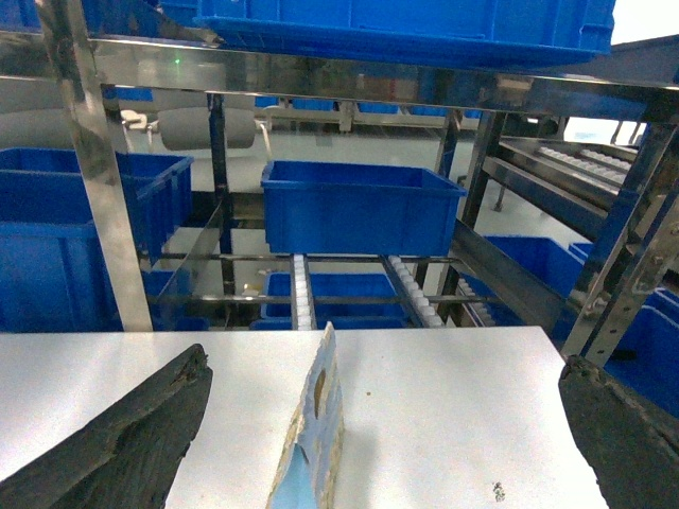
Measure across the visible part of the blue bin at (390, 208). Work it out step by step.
Real span ≈ 45.1 cm
Endpoints: (266, 206), (457, 210)
Span in the image = √((457 - 266)² + (210 - 206)²) = 191 px
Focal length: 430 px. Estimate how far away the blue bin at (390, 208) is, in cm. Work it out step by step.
Distance = focal length · real span / span in the image = 430 · 45.1 / 191 = 101.5 cm
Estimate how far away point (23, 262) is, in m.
0.568
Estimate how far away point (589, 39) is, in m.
0.417
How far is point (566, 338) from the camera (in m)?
0.679
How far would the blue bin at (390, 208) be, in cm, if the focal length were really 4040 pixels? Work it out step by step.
Distance = focal length · real span / span in the image = 4040 · 45.1 / 191 = 953.9 cm
